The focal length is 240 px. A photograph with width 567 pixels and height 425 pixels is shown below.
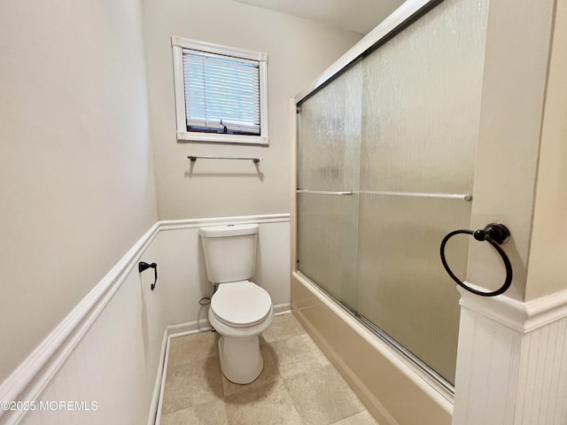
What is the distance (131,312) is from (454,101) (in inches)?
53.7

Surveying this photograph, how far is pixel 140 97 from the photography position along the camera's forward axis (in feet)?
4.11

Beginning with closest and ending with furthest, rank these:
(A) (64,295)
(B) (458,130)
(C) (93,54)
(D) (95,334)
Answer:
1. (A) (64,295)
2. (D) (95,334)
3. (C) (93,54)
4. (B) (458,130)

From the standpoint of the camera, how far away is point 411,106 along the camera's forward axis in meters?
1.00

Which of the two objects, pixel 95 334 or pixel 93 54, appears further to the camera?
pixel 93 54

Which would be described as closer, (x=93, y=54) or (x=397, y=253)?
(x=93, y=54)

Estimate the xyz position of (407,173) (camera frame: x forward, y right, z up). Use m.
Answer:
(1.04, 0.54, 0.17)

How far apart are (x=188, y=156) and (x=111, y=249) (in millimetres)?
1129

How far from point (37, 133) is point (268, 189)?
154cm

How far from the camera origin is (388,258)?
1.16 meters

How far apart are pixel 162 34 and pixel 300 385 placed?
228 centimetres

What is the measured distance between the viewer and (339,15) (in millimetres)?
1845

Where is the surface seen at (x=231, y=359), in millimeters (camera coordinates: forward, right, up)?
(1336, -287, -811)

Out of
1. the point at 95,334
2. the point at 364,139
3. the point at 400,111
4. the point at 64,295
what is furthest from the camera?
the point at 364,139

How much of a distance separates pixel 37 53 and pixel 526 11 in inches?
36.3

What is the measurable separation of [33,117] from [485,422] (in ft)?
3.83

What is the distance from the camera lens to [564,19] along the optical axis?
0.47 m

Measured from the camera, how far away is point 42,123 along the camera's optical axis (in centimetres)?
41

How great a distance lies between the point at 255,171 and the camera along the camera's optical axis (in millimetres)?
1846

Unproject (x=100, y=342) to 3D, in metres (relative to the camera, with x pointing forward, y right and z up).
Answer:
(0.57, -0.43, -0.31)

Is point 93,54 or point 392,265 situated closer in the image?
point 93,54

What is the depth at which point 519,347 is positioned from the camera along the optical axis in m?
0.54

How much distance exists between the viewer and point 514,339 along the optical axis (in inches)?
21.7
